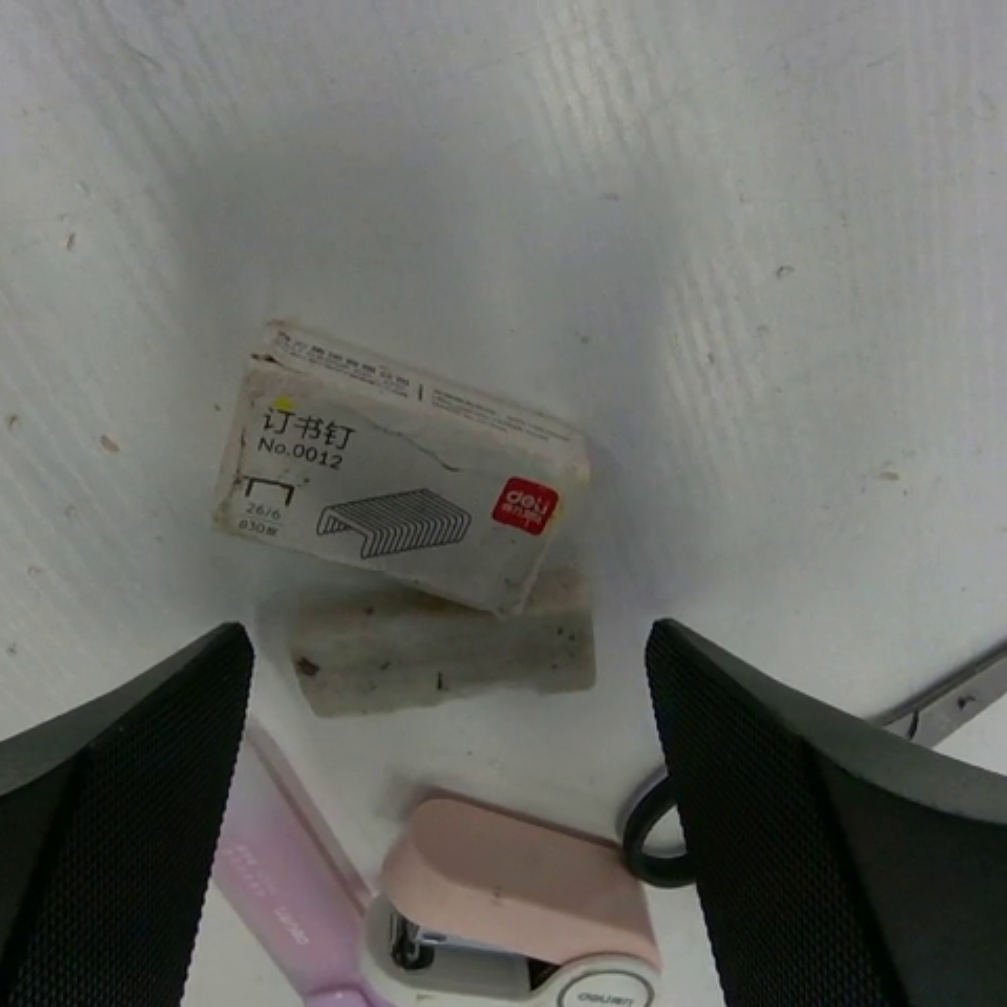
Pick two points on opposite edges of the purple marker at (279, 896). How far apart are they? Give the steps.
Actual span ≈ 2.5 cm
Edges: (244, 922), (329, 860)
Span in pixels = sqrt((329 - 244)^2 + (922 - 860)^2) = 105 px
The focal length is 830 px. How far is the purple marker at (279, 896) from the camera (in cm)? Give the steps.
Distance from the camera = focal length * actual span / span in pixels = 830 * 2.5 / 105 = 19.8 cm
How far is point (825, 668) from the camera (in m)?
0.167
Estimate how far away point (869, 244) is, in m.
0.124
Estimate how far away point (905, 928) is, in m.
0.064
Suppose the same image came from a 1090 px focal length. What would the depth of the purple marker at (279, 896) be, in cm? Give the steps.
Distance from the camera = focal length * actual span / span in pixels = 1090 * 2.5 / 105 = 26.0 cm
